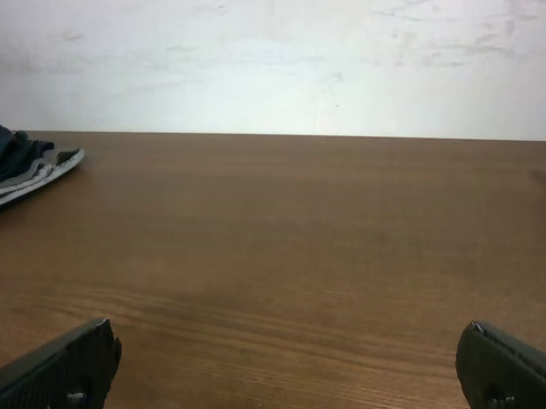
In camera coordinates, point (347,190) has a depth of 47.1 cm.
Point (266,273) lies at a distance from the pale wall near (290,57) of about 36.5 cm.
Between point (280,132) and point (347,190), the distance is 21.7 cm.
